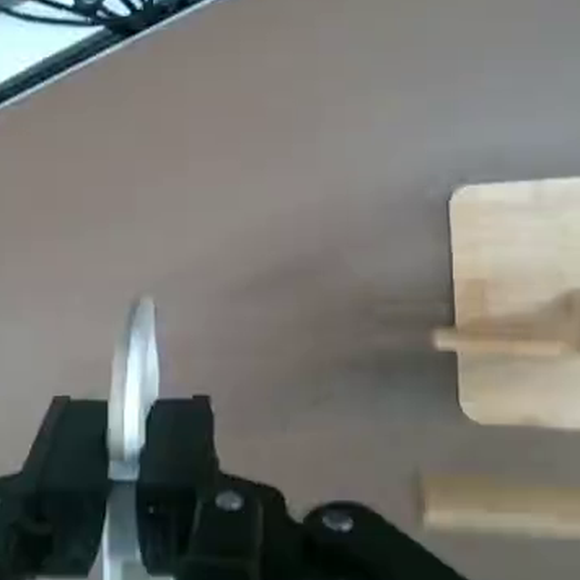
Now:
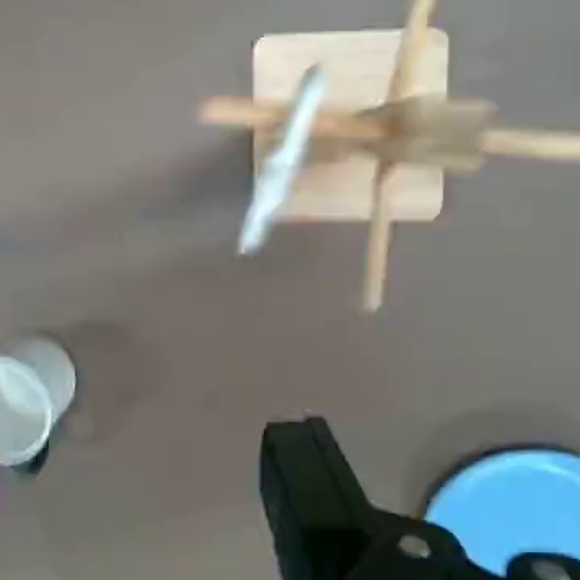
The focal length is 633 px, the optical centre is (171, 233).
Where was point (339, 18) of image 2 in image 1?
[568, 157]
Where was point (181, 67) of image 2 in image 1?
[354, 225]
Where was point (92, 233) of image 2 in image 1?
[249, 422]
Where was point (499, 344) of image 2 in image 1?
out of view
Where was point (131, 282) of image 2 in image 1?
[299, 485]
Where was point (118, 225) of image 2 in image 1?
[281, 414]
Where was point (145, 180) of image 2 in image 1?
[314, 360]
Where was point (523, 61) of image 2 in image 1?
out of view
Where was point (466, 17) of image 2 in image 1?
out of view
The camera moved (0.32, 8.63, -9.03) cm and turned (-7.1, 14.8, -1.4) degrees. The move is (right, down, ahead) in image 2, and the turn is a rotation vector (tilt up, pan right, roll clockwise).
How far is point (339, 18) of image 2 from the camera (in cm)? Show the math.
Same point in image 1: (568, 157)
Lens distortion: small
Corrected for the turn = (568, 157) rotated by (7.1, -14.8, 1.4) degrees = (376, 96)
Shift in y = 96 − 18 = 78 px
Pixels from centre = 96 − 233 = -137 px
Depth = (focal length × move down − pixels from centre × move ahead) ÷ shift = (633 × 8.63 − (-137) × (-9.03)) ÷ 78 = (5462.79 − 1237.11) ÷ 78 = 4225.68 ÷ 78 = 54.2 cm
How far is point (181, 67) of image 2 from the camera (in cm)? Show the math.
Same point in image 1: (354, 225)
Lens distortion: small
Corrected for the turn = (354, 225) rotated by (7.1, -14.8, 1.4) degrees = (187, 150)
Shift in y = 150 − 67 = 83 px
Pixels from centre = 150 − 233 = -83 px
Depth = (focal length × move down − pixels from centre × move ahead) ÷ shift = (633 × 8.63 − (-83) × (-9.03)) ÷ 83 = (5462.79 − 749.49) ÷ 83 = 4713.3 ÷ 83 = 56.8 cm
